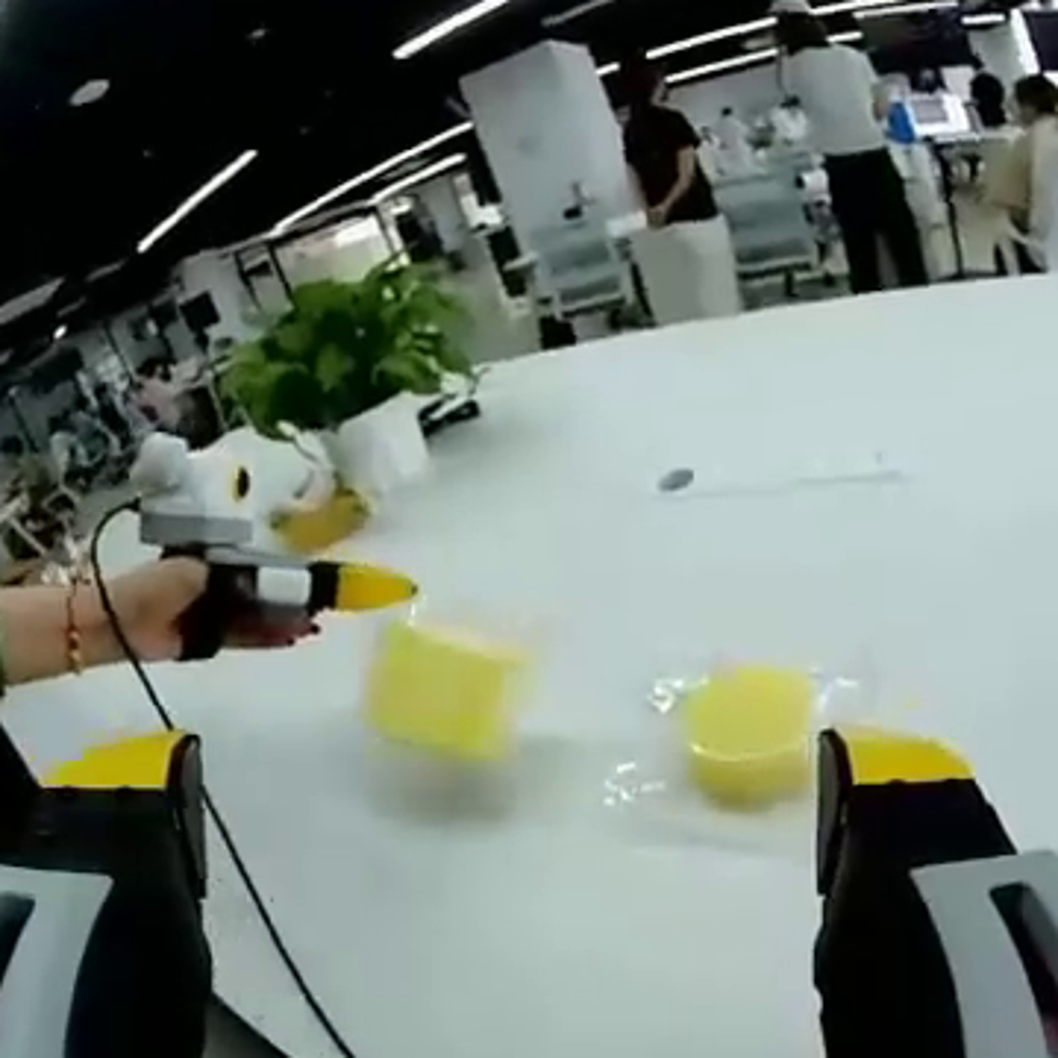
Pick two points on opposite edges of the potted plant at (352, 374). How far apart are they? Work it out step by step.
Physical size ≈ 27.3 cm
Opposite edges: (316, 432), (419, 271)
Apparent size = √((419 − 316)² + (432 − 271)²) = 191 px
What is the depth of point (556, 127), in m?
4.892
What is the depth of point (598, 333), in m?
3.837
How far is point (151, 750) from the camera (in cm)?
8.9
